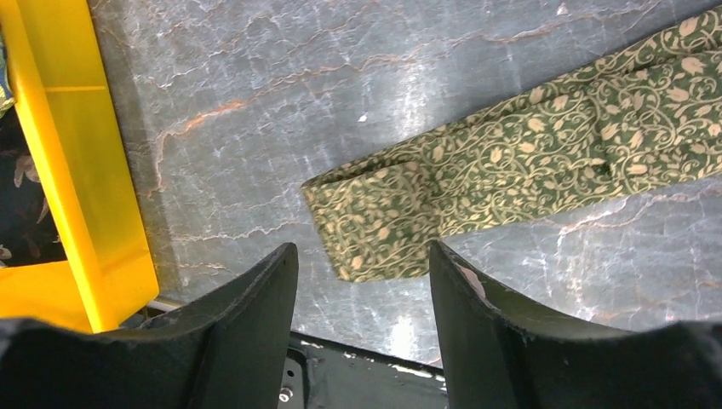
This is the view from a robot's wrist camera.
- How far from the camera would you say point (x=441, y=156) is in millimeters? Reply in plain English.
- About 188 millimeters from the camera.
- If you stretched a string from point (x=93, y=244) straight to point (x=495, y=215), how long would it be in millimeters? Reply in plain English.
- It's about 260 millimeters.
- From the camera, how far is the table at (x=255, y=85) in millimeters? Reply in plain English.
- Looks like 223 millimeters.
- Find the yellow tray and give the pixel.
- (x=102, y=170)
